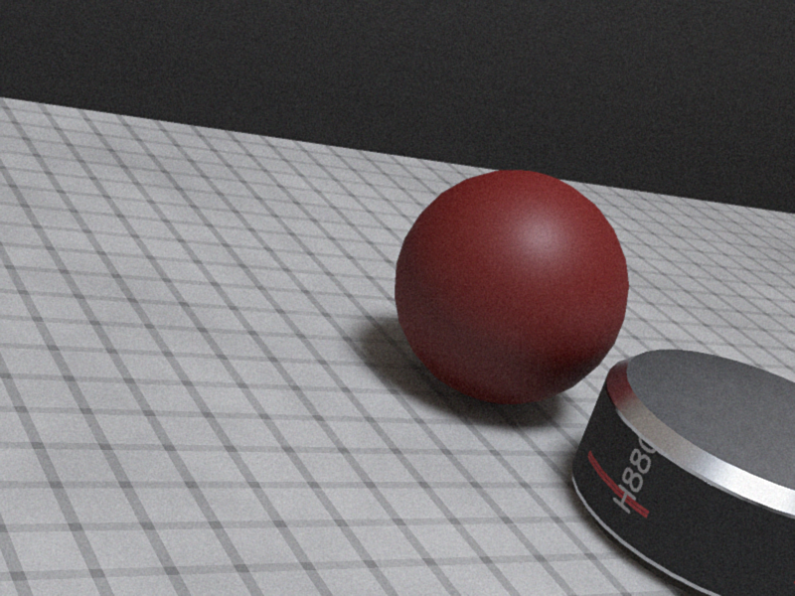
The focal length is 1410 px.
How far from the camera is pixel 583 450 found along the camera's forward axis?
1.198 ft

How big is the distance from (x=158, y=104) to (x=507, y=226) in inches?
13.13

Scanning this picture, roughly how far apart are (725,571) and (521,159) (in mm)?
469

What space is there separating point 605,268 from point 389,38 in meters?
0.354

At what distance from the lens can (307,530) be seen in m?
0.314

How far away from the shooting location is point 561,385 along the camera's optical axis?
0.389 metres

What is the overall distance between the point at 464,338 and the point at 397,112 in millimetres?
368

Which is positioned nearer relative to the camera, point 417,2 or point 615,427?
point 615,427

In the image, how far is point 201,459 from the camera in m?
0.329

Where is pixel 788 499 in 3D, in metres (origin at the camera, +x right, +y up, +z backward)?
(0.091, -0.047, -0.325)

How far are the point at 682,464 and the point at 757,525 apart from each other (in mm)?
22

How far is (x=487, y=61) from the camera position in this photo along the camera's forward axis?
0.738 metres

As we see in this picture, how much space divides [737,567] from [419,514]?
0.076 metres

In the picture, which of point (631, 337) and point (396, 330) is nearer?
point (396, 330)

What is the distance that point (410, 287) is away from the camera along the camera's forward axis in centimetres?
38.5

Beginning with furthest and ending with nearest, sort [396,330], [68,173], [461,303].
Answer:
[68,173] → [396,330] → [461,303]

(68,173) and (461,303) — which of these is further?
(68,173)

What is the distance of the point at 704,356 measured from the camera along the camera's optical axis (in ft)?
1.290

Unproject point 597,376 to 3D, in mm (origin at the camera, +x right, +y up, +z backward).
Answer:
(64, -25, -452)

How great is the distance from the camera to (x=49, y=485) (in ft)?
0.982

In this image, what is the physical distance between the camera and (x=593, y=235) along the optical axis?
0.380 m

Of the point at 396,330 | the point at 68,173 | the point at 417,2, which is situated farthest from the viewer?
the point at 417,2

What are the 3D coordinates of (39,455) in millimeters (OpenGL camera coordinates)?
(-79, -35, -309)
